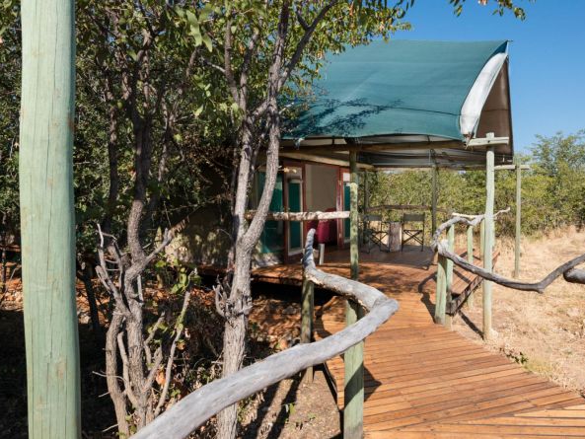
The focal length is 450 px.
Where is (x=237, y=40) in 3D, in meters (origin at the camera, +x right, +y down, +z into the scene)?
(-0.50, -1.71, 4.44)

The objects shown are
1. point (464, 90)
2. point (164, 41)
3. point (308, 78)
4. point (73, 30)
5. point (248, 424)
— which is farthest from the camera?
point (308, 78)

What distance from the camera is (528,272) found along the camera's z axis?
10250mm

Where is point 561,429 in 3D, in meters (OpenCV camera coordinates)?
(1.75, 1.37, 2.66)

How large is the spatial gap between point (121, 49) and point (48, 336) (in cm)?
280

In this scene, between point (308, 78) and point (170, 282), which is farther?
point (308, 78)

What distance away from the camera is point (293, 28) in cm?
415

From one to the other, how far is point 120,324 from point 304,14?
3.14 m

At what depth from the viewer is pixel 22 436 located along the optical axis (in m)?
4.80

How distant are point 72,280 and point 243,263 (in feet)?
7.18

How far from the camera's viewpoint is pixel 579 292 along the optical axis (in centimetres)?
857

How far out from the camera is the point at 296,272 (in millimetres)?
7268

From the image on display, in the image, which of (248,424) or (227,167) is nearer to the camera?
(248,424)

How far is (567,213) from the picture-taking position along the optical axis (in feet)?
54.0

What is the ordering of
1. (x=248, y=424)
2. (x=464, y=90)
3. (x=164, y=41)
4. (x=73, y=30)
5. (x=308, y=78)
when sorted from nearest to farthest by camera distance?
(x=73, y=30) → (x=164, y=41) → (x=248, y=424) → (x=464, y=90) → (x=308, y=78)

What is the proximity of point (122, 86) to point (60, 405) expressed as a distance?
2778mm

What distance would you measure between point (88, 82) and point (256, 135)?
1.66m

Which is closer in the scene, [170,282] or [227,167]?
[170,282]

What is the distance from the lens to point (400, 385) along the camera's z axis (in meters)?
3.50

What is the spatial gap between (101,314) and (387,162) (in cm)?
689

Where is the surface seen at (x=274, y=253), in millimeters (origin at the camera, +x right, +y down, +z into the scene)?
(-281, 618, 8411)

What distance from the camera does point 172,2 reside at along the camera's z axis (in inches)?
142

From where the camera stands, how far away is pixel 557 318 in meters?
7.02
